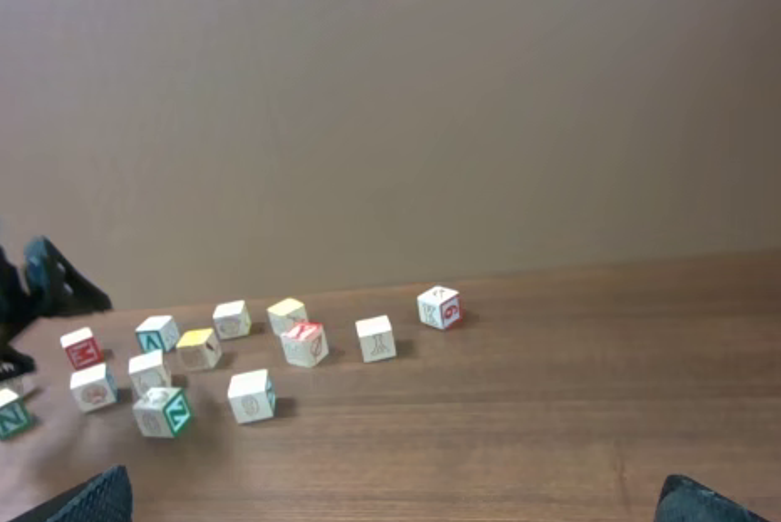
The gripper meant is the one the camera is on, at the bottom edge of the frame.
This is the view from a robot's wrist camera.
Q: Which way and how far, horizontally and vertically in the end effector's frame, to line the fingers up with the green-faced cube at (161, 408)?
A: Left 184 millimeters, then down 182 millimeters.
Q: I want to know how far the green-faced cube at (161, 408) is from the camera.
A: Roughly 425 millimeters.
